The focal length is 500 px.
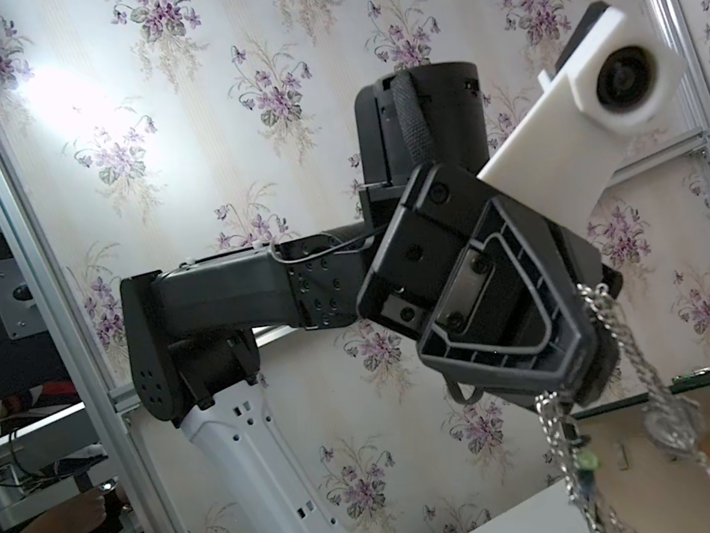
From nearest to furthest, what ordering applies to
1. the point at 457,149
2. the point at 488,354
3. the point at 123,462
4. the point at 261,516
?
the point at 488,354 → the point at 457,149 → the point at 261,516 → the point at 123,462

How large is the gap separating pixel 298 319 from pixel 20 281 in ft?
2.353

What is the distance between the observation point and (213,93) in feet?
2.739

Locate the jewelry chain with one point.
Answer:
(675, 427)

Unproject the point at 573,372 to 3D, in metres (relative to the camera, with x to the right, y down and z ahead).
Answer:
(0.054, 0.024, 0.114)

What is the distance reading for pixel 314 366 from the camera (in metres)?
0.797

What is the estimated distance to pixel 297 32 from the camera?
83.6 centimetres

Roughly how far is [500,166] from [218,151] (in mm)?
697

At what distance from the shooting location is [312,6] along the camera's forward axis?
838 millimetres

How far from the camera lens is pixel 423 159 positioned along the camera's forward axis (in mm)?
260

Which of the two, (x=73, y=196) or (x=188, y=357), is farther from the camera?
(x=73, y=196)

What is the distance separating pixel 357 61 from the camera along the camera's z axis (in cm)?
82.9

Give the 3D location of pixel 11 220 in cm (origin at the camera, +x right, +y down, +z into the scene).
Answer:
(-43.7, -5.1, 79.8)

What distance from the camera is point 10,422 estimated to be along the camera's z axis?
85.4 centimetres

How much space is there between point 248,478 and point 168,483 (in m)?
0.385

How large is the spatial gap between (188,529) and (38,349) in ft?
1.142

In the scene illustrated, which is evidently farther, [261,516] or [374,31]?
[374,31]

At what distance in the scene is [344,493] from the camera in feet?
2.570
